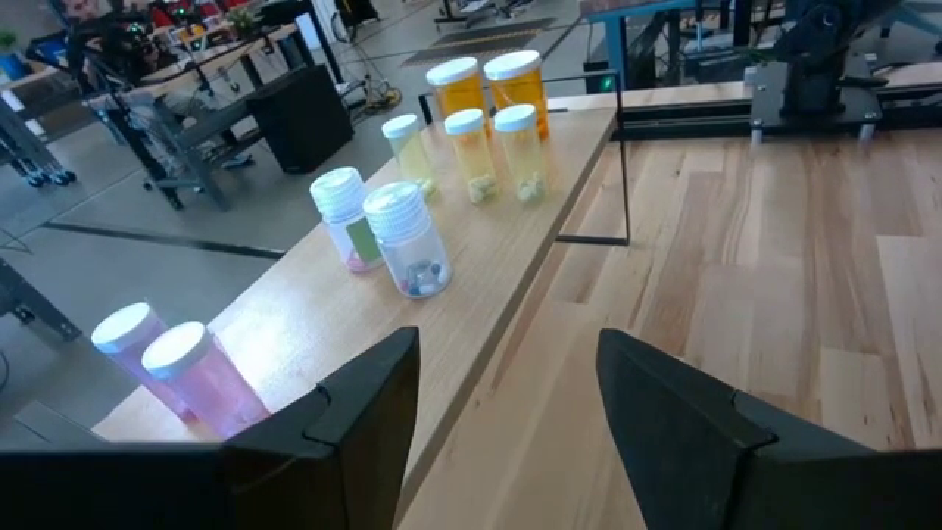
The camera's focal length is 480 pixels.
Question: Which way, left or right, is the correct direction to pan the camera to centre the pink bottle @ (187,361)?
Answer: left

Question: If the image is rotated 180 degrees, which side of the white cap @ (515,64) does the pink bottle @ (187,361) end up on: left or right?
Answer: right

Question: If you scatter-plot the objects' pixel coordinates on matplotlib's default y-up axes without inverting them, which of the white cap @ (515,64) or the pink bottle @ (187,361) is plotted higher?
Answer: the pink bottle

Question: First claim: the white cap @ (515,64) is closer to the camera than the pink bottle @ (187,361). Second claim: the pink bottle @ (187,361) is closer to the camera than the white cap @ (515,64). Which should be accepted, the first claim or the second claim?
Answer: the second claim

